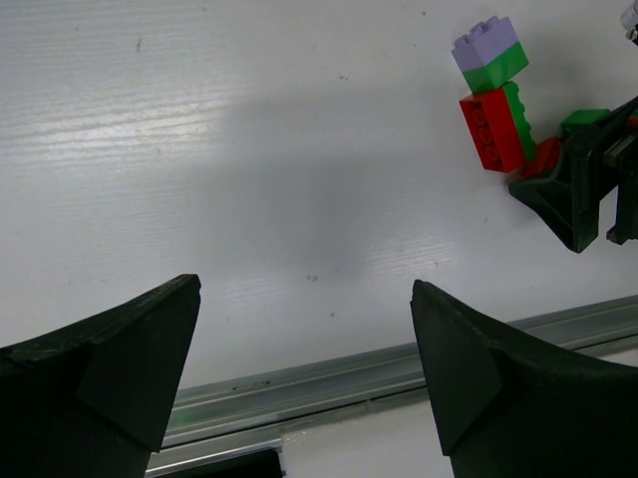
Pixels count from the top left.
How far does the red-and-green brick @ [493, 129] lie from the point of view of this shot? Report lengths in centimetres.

About 29.7 cm

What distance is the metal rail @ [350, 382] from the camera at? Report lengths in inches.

About 14.7 in

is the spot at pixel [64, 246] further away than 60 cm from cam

No

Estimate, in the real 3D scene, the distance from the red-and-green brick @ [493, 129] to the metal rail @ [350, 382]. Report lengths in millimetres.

About 255 mm

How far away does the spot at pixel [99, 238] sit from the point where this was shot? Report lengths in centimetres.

About 28.9 cm

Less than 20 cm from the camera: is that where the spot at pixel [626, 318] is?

No

